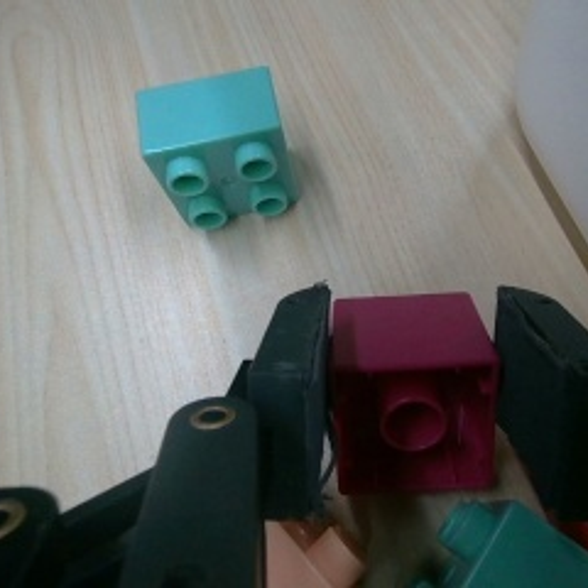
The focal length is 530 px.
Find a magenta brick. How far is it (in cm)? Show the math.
Location: (412, 390)
Opposite edges: (411, 294), (418, 492)
Span in pixels = √((418 - 411)² + (492 - 294)²) = 198 px
Actual span ≈ 3.5 cm
Distance from the camera = focal length × actual span / span in pixels = 530 × 3.5 / 198 = 9.4 cm
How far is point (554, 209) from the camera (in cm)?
14.3
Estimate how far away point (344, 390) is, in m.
0.09
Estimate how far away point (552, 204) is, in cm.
14.4
